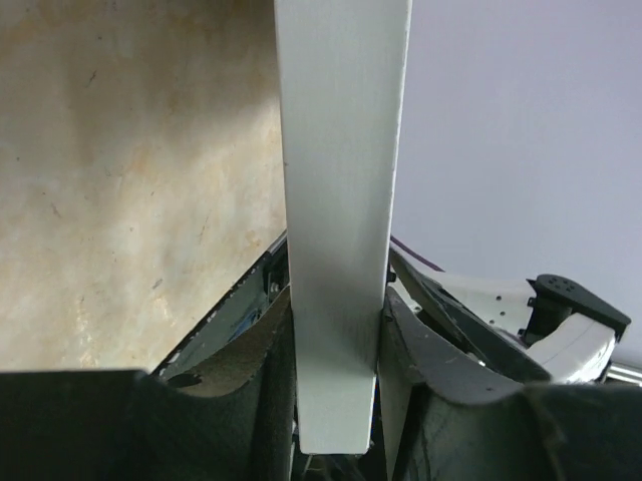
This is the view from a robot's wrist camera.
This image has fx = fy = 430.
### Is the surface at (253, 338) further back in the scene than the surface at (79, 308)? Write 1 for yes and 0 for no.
0

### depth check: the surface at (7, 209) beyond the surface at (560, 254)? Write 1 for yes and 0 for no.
0

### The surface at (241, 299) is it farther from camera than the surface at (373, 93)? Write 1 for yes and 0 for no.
1

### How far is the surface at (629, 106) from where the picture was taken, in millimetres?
Measured from the camera, the surface at (629, 106) is 688 mm away.

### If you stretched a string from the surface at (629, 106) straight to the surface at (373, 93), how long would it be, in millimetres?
The actual distance between the surface at (629, 106) and the surface at (373, 93) is close to 801 mm.

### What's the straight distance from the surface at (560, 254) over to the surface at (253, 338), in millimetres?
The vector from the surface at (560, 254) to the surface at (253, 338) has a length of 876 mm.

